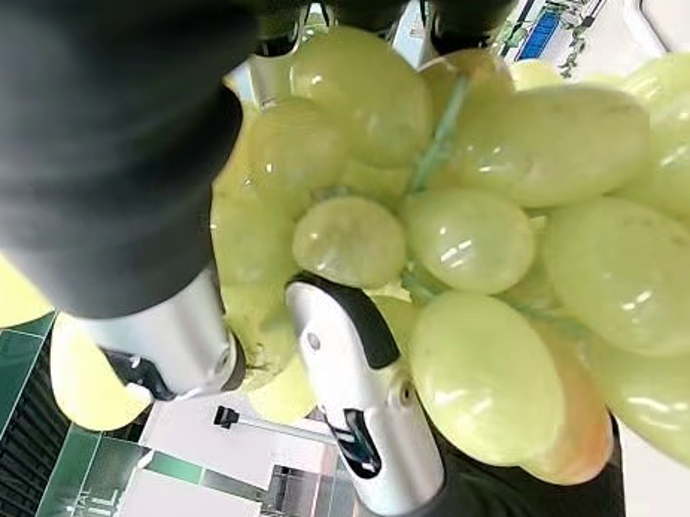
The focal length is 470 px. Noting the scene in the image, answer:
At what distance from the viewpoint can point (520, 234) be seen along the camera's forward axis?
3.73 inches

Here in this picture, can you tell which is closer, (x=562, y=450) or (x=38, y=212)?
(x=38, y=212)

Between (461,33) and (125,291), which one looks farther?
(461,33)

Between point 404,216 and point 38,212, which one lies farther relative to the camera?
point 404,216

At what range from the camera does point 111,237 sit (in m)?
0.064

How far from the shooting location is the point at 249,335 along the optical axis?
0.109 metres

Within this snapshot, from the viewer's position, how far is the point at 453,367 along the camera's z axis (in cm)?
8.9

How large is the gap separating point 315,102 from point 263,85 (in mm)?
23

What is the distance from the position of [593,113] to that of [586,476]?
7.4 cm

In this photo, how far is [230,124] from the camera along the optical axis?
7.0cm

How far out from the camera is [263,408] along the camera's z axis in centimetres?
13.0

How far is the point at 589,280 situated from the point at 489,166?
0.092 feet

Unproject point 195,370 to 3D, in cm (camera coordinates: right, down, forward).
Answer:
(-3.0, 2.3, 9.2)

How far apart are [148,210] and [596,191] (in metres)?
0.081

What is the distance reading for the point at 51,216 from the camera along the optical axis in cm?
5.9

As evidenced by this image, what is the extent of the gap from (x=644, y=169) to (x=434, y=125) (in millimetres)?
40

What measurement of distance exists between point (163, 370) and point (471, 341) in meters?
0.060

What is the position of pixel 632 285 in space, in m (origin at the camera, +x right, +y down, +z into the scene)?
(0.050, 0.005, 0.088)

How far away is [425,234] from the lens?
99 millimetres

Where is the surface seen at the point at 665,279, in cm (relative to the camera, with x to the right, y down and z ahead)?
(5.4, 0.4, 8.7)

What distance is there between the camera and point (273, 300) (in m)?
0.109
